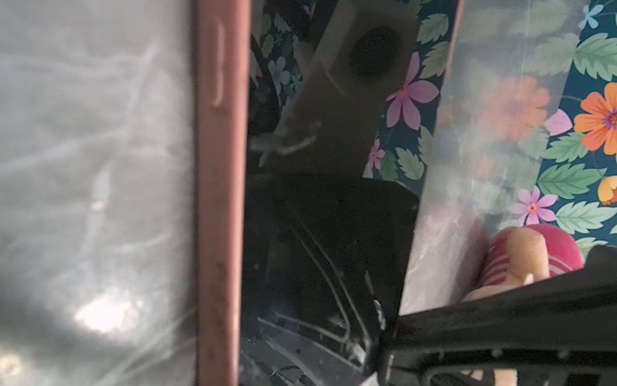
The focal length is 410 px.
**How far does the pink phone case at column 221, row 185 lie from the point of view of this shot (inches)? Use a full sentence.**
In camera coordinates, the pink phone case at column 221, row 185 has a depth of 2.7 inches.

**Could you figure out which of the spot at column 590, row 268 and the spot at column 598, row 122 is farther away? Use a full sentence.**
Between the spot at column 590, row 268 and the spot at column 598, row 122, the greater distance from the camera belongs to the spot at column 598, row 122.

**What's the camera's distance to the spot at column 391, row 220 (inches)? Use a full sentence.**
The range from the camera to the spot at column 391, row 220 is 4.7 inches.

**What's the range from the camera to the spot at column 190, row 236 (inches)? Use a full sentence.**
The distance between the lens and the spot at column 190, row 236 is 2.9 inches.

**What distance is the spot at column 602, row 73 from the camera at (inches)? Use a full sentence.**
The camera is separated from the spot at column 602, row 73 by 24.7 inches.

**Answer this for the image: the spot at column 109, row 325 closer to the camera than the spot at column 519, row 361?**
yes

